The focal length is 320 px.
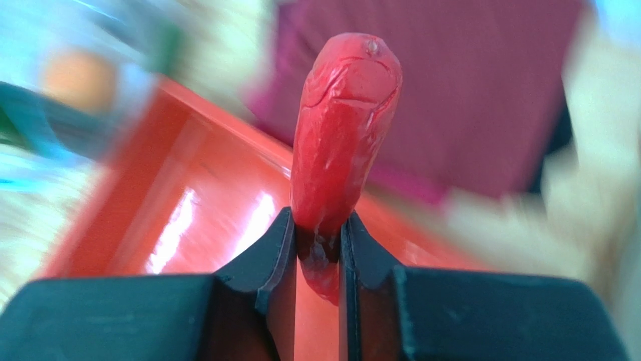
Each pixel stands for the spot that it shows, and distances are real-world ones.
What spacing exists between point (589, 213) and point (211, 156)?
39.6 cm

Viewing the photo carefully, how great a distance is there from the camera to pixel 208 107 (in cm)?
30.6

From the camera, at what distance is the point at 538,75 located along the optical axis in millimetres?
291

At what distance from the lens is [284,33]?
1.126ft

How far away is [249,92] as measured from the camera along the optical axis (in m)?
0.39

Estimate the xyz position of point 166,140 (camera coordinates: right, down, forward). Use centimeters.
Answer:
(-16.0, -4.2, 34.4)

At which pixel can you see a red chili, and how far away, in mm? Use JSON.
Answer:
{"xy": [343, 128], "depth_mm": 90}

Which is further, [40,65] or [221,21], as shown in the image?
[40,65]

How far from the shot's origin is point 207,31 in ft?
1.33

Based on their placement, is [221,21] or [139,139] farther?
[221,21]

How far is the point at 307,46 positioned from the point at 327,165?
0.855 ft

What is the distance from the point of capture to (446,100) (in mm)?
300

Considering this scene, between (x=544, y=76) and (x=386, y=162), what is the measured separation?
16.2 centimetres

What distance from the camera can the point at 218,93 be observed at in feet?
1.29

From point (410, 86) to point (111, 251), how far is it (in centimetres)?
37.3

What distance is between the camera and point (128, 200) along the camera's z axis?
34.7cm

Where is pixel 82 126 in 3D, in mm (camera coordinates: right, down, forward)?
(-263, -60, 360)
